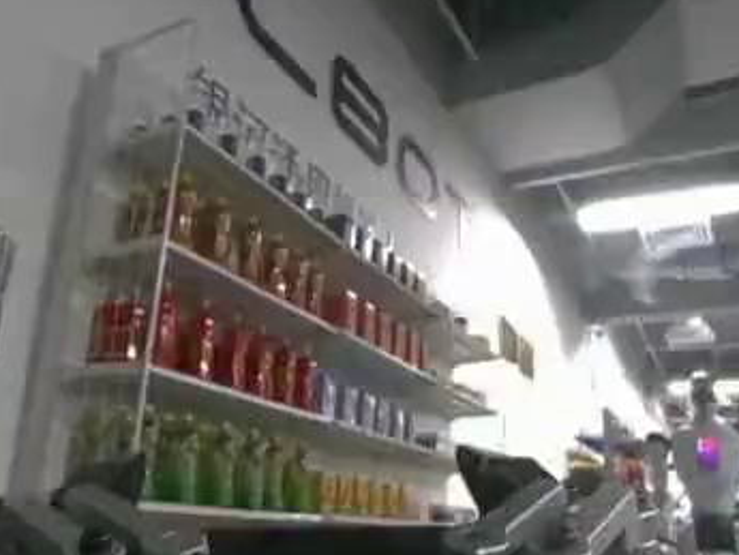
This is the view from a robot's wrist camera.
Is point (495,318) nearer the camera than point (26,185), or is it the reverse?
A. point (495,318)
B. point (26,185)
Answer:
B
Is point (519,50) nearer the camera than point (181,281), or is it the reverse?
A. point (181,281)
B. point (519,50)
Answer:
A
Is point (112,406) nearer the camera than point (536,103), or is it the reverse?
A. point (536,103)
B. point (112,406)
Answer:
B
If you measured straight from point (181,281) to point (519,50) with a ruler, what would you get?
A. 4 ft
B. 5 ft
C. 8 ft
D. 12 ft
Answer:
D
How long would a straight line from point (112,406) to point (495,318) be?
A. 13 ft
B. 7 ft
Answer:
A
